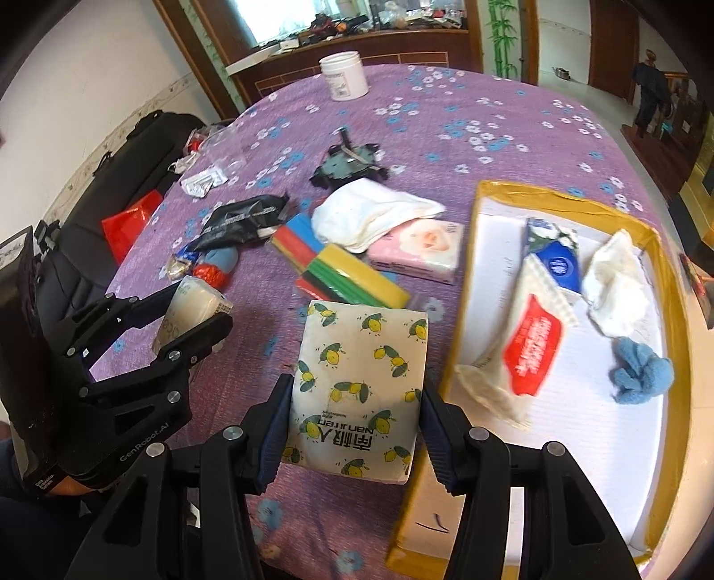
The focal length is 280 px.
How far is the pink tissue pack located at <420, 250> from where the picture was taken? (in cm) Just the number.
21.8
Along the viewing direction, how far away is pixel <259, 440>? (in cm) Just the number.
7.5
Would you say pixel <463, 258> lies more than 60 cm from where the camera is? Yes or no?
no
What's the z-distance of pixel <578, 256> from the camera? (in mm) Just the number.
177
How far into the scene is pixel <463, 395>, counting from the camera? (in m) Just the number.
0.178
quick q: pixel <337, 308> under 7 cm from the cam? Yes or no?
no
